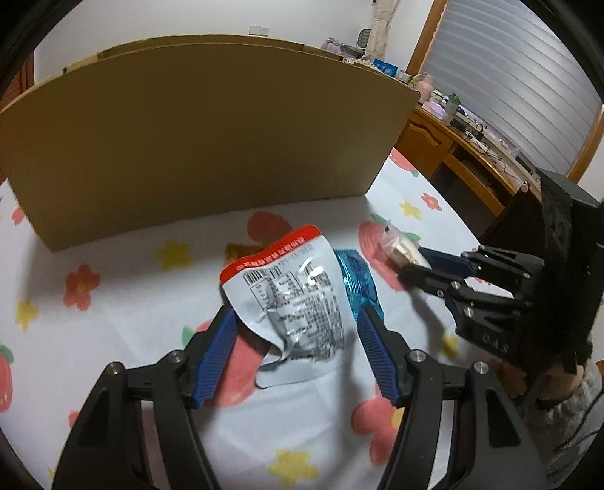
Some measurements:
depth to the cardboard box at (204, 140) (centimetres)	11.1
